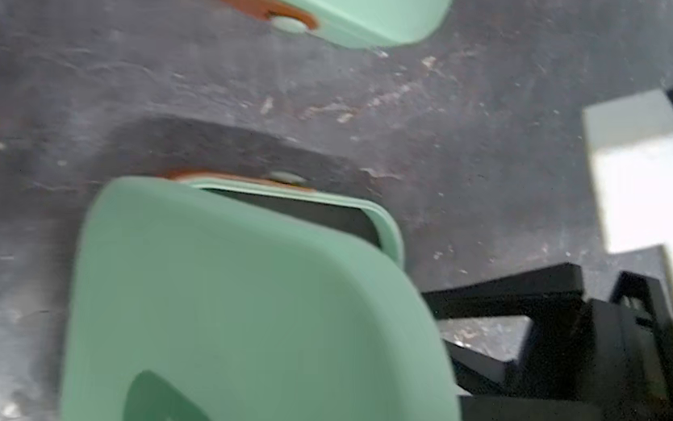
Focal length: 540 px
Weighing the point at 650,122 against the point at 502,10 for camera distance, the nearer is the point at 650,122.
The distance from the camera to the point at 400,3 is 17.5 cm.
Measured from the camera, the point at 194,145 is 16.9 cm away.
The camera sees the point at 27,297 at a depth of 14.6 cm.
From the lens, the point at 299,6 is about 15.6 cm away.
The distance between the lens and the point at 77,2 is 14.4 cm.
